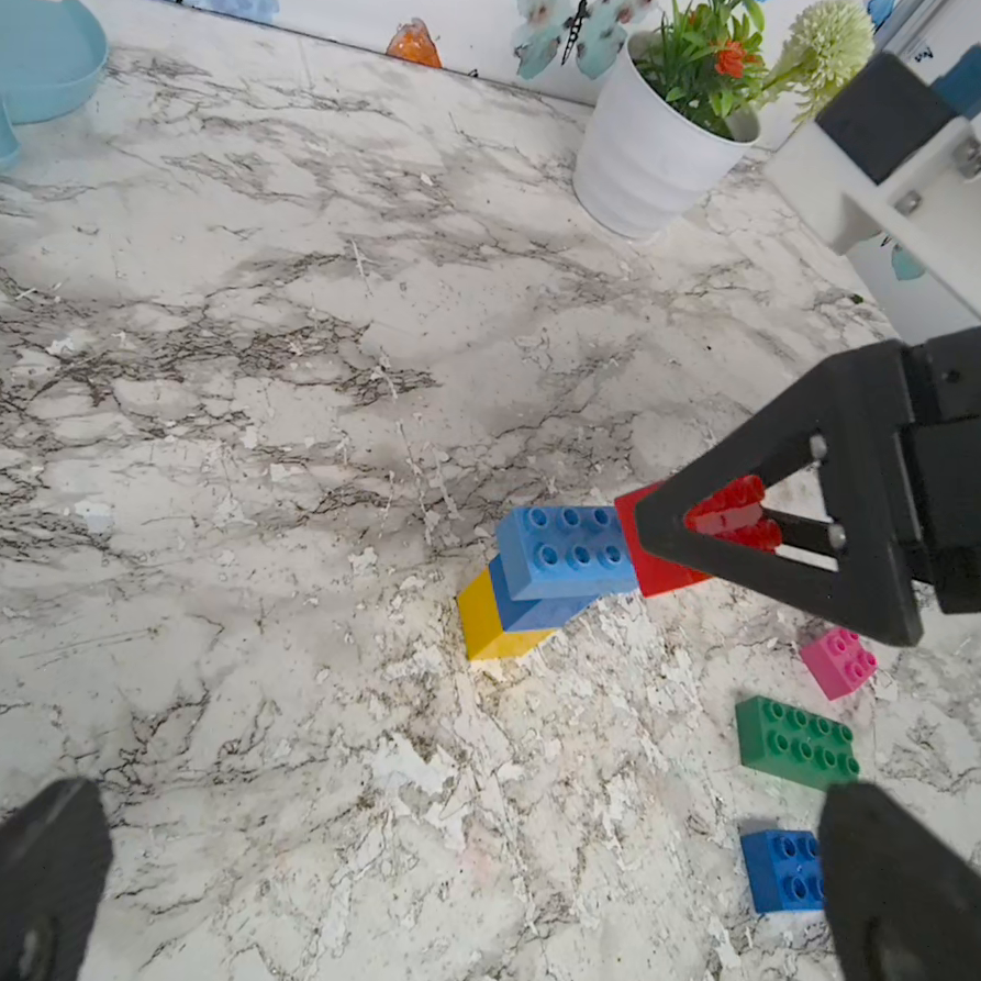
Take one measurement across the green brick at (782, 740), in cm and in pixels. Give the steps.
Actual span: about 6.8 cm
Edges: (737, 725), (858, 765)
Span in the image = sqrt((858 - 737)^2 + (765 - 725)^2) = 127 px
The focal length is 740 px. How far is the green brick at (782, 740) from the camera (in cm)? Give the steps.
Depth = focal length * actual span / span in the image = 740 * 6.8 / 127 = 39.6 cm
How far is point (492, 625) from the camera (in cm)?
34.5
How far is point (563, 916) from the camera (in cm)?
32.0
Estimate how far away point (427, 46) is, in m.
0.698
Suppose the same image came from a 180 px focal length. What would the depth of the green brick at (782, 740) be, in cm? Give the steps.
Depth = focal length * actual span / span in the image = 180 * 6.8 / 127 = 9.6 cm
